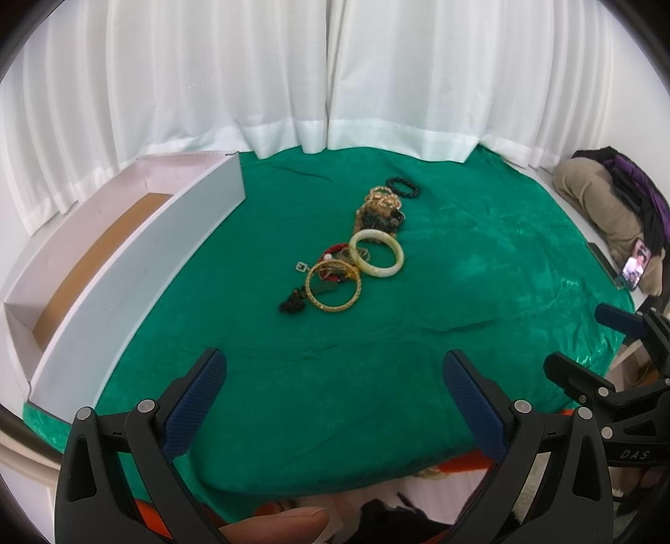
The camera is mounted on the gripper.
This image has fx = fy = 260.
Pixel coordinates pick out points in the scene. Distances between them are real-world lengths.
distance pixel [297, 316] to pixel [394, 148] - 58.7 centimetres
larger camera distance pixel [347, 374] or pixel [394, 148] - pixel [394, 148]
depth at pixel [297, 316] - 31.2 centimetres
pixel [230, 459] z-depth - 19.6 centimetres
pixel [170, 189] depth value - 47.1 centimetres
